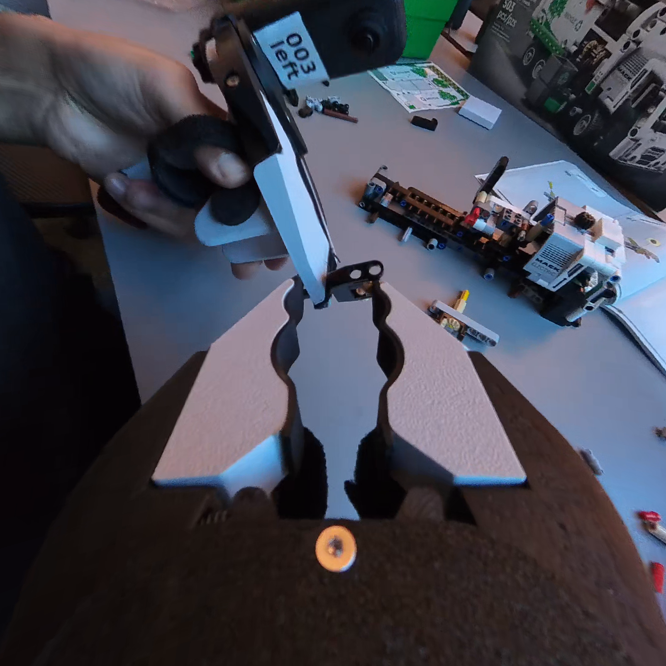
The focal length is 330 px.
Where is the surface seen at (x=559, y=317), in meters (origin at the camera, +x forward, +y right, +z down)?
(0.272, 0.189, -0.014)

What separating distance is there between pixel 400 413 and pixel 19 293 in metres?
0.197

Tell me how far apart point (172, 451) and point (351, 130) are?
1.257 feet

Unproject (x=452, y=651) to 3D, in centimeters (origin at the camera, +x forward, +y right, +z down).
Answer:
(4.2, 1.5, 3.8)

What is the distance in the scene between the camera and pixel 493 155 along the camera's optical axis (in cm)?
39.9

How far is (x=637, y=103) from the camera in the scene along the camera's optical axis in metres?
0.384

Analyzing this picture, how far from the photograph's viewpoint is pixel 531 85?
0.457 meters

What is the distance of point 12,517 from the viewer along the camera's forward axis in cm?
14.1

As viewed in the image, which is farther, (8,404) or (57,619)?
(8,404)

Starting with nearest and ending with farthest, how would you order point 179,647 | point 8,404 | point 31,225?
point 179,647 < point 8,404 < point 31,225

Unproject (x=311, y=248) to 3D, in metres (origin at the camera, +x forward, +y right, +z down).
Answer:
(0.144, -0.009, -0.037)

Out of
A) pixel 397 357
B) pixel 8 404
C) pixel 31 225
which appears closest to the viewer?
pixel 397 357

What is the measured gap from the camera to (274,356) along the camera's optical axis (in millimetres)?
93

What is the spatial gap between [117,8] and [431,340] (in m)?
0.545

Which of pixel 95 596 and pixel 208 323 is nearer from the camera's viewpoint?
pixel 95 596

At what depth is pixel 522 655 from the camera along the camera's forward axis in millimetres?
41

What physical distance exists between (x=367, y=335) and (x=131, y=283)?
15.8 centimetres

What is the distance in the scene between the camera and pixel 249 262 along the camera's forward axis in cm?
18.3

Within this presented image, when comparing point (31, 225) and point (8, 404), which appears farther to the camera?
point (31, 225)

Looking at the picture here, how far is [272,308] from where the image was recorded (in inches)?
4.46

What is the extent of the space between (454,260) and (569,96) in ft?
1.188

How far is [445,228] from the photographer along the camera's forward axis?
28.8 cm

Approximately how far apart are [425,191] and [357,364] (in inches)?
8.44
